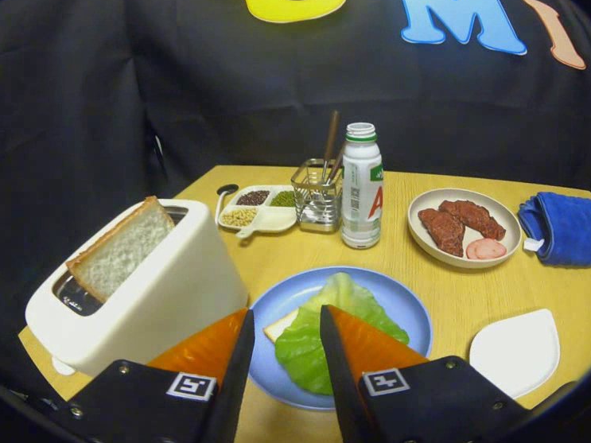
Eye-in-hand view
For my lab report, what is the width of the milk bottle @ 362,185?
Answer:
Approx. 5.6 centimeters
closer one? the milk bottle @ 362,185 / the utensil holder @ 316,204
Answer:
The milk bottle
Report the depth value at the blue plate @ 406,305.
Answer:
Approx. 26.3 centimeters
Depth reading at the bread slice @ 121,250?
Answer:
Approx. 18.4 centimeters
